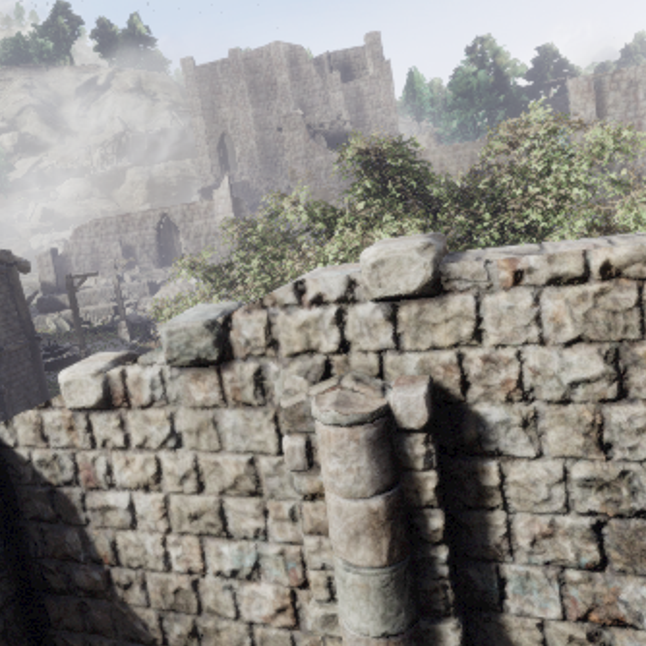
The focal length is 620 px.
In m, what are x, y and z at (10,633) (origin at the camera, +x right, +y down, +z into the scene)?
(-3.81, 3.74, 7.39)

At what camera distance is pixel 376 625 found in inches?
215

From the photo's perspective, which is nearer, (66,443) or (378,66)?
(66,443)

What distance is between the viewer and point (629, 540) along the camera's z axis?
5.34m

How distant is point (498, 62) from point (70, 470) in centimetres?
8196

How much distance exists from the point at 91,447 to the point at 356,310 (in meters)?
3.50

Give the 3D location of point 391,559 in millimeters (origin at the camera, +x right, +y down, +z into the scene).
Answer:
(529, 1938, 5386)

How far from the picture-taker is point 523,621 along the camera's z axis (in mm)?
5779

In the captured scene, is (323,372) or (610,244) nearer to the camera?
(610,244)

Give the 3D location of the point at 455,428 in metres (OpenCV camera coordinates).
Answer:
(1.09, 0.87, 5.52)

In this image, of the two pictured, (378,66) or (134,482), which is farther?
(378,66)

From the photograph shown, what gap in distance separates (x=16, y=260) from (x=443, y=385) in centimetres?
2101

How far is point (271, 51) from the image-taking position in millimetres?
59662

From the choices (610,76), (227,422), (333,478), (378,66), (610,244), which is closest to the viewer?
(610,244)

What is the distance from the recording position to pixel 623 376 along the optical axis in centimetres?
503

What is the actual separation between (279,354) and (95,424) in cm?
242

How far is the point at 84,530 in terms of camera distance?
23.4 ft

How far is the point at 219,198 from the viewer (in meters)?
43.4

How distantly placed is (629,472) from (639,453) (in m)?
0.18

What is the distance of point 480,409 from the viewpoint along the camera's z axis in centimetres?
541

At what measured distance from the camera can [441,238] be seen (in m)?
5.54

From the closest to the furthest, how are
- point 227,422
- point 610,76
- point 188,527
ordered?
point 227,422 < point 188,527 < point 610,76

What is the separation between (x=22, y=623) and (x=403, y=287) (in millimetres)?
6388
